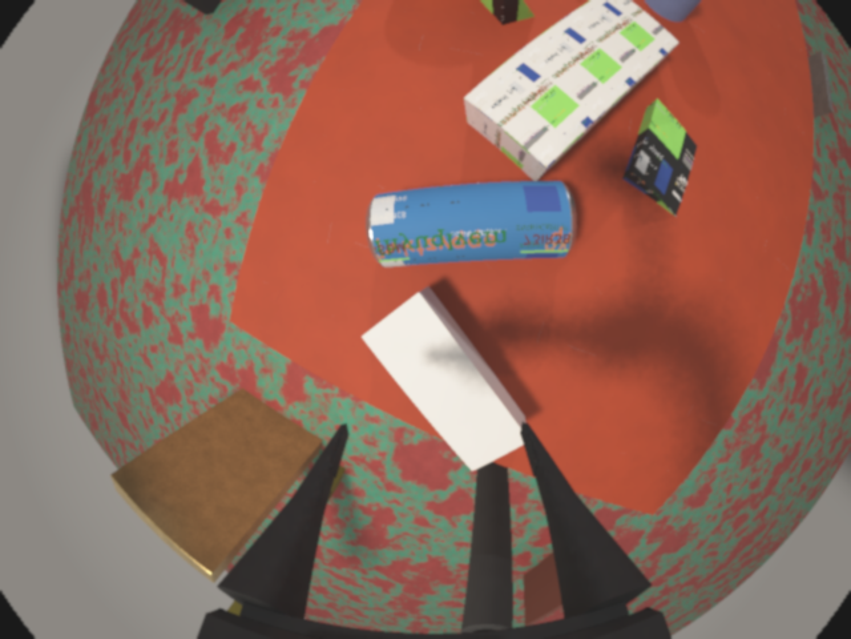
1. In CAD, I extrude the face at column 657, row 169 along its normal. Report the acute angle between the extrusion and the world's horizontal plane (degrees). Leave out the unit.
71
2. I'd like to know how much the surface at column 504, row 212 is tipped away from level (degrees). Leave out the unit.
6
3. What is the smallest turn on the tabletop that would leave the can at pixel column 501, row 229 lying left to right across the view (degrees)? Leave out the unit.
5
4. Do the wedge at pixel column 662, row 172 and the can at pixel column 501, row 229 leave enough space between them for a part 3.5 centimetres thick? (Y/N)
Y
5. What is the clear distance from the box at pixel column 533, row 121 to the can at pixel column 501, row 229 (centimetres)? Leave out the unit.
0.5
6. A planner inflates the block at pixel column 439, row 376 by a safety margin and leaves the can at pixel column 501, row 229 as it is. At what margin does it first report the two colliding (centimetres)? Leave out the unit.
1.8
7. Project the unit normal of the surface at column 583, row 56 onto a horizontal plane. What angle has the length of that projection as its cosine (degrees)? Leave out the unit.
90
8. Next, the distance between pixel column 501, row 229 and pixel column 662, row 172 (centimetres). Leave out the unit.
15.7
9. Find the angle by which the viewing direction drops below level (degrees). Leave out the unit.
74
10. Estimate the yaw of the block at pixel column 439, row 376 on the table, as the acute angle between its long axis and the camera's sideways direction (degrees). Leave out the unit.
52
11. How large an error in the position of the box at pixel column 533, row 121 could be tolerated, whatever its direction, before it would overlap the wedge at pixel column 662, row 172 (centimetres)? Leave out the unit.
2.0
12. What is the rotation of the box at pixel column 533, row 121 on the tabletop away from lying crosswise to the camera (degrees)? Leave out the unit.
46
